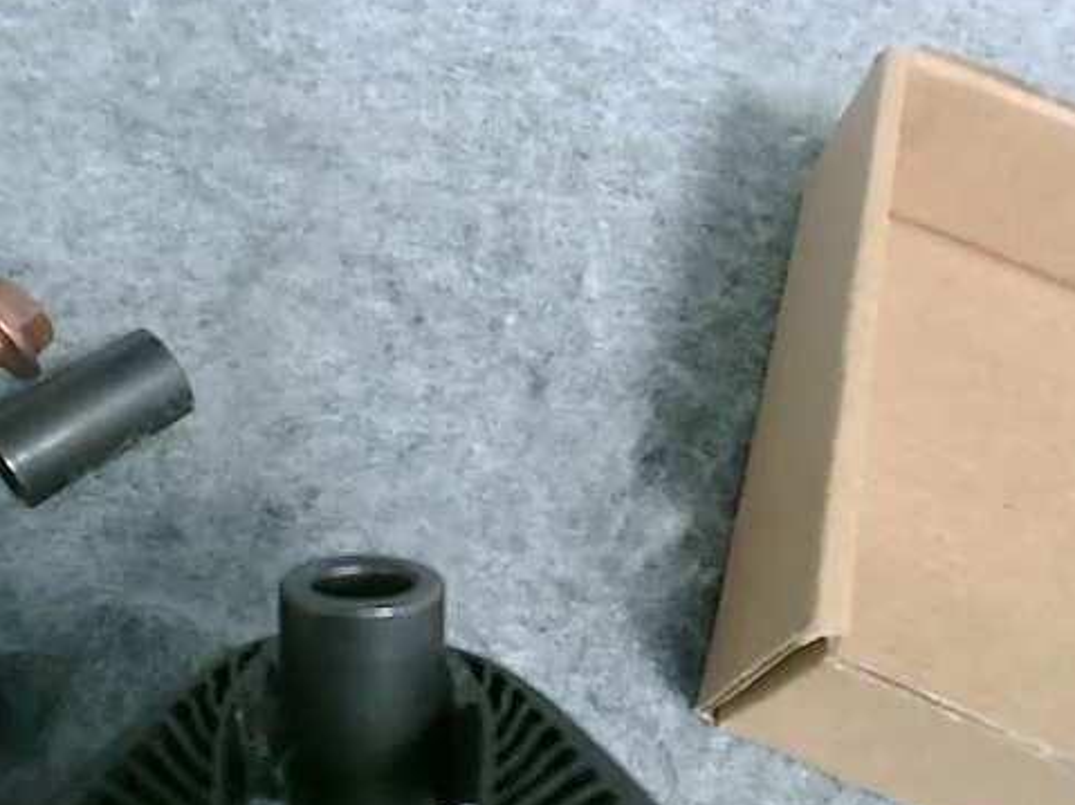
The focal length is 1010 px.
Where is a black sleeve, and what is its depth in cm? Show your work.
Pixel: (357, 734)
Edges: (277, 727), (446, 733)
Size in pixels = √((446 - 277)² + (733 - 727)²) = 169 px
True size ≈ 1.9 cm
Depth = focal length × true size / size in pixels = 1010 × 1.9 / 169 = 11.4 cm
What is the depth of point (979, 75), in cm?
22.2
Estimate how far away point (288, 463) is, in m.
0.18
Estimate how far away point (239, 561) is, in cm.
17.4
